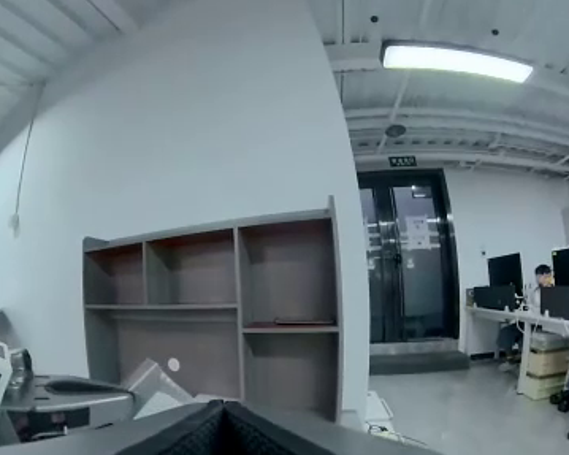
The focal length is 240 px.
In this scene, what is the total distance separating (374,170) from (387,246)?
111.6cm

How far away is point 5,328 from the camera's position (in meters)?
0.840

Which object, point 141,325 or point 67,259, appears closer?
point 141,325

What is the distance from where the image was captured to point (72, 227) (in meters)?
0.906

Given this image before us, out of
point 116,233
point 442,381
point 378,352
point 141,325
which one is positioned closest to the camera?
point 141,325

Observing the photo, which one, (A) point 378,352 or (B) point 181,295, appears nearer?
(B) point 181,295

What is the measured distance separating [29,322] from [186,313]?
45.57 inches

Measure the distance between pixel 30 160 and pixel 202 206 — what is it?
1.511m

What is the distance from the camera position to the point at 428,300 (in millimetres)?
3180

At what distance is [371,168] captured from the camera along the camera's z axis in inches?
141.11

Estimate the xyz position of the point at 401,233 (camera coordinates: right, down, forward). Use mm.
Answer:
(1672, 42, 3436)

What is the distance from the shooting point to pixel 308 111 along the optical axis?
34.10 inches

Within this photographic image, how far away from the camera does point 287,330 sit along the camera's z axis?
568mm

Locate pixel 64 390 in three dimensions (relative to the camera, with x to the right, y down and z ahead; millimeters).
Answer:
(-222, 159, 140)

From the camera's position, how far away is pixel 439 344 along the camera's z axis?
2961 mm

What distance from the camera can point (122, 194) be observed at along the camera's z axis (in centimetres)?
89.4

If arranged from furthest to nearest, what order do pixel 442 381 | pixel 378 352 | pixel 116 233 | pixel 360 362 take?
pixel 378 352 → pixel 442 381 → pixel 116 233 → pixel 360 362

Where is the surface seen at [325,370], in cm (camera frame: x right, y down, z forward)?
(14.2, 42.0, 65.0)

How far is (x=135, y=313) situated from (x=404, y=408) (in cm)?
241.6

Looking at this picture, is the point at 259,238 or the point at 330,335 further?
the point at 259,238

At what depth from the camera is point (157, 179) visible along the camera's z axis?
880 millimetres

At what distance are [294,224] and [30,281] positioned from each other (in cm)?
150.7

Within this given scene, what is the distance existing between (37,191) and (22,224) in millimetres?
249
